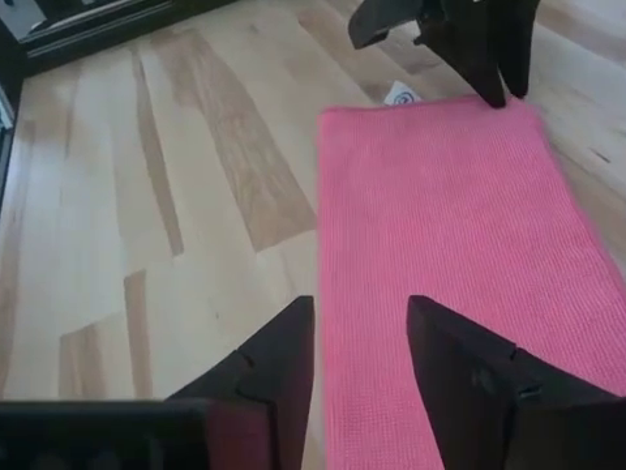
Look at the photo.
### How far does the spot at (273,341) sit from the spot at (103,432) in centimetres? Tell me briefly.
approx 4.3 cm

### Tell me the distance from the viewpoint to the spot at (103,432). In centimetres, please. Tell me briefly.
Roughly 3.6 cm.

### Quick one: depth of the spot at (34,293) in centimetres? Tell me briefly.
28.6 cm from the camera.

